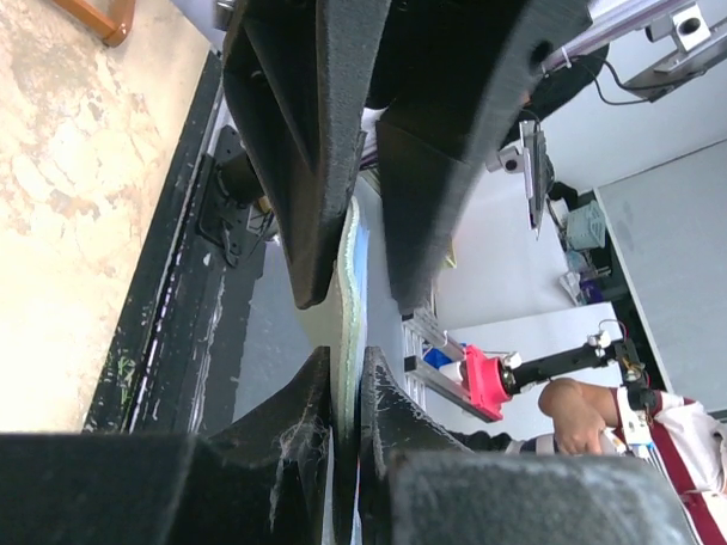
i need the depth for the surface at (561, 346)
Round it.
2.7 m
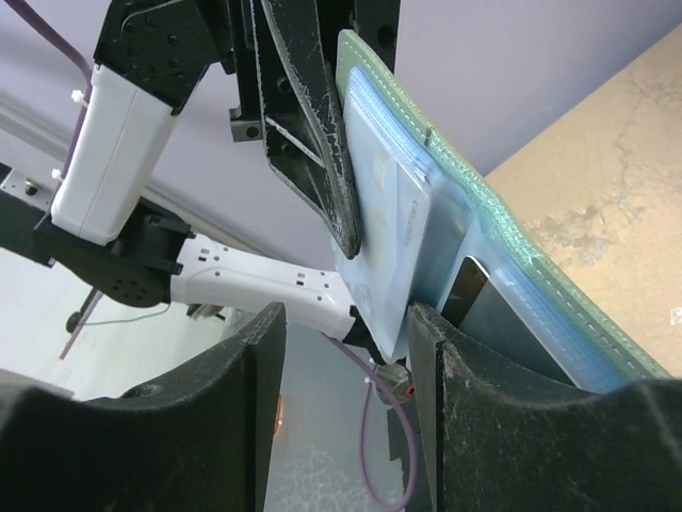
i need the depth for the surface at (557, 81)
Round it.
0.6 m
